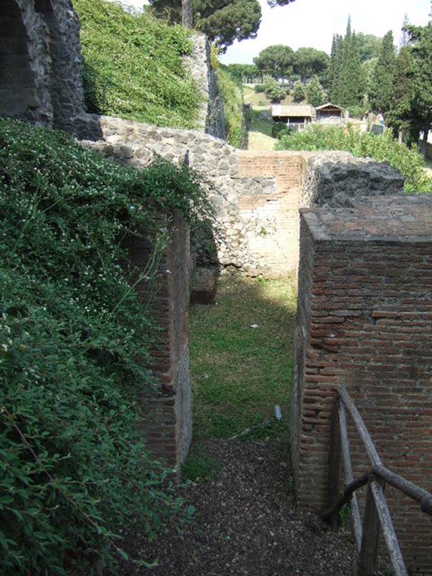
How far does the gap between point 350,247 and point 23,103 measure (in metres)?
5.54

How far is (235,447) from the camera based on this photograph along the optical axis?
508 centimetres

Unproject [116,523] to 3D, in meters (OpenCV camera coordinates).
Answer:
(-0.48, 1.14, 2.69)

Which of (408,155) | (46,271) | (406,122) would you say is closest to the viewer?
(46,271)

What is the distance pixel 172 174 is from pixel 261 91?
214ft

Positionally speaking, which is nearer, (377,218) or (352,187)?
(377,218)

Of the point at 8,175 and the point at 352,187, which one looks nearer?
the point at 8,175

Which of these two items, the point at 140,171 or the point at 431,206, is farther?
the point at 431,206

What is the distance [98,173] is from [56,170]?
0.26 m

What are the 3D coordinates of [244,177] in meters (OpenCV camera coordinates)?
(0.51, -1.99, 9.98)

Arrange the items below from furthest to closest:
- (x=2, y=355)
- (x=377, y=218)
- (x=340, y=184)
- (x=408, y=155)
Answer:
(x=408, y=155) > (x=340, y=184) > (x=377, y=218) > (x=2, y=355)

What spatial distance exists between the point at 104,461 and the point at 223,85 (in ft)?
68.8

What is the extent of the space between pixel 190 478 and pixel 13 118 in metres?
5.21

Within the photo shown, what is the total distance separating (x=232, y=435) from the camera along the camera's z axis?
5438 millimetres

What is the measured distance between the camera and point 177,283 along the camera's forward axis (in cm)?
427

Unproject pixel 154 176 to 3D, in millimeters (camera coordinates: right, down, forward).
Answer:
(-404, -740, 3674)

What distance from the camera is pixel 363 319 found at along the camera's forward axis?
11.8 ft

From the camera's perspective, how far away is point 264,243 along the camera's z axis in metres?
10.2

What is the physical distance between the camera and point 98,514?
2.15 m

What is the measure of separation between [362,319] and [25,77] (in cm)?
579

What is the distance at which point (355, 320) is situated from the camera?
11.9 ft

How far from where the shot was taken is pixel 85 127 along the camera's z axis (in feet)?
29.6

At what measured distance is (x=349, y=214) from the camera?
426 centimetres
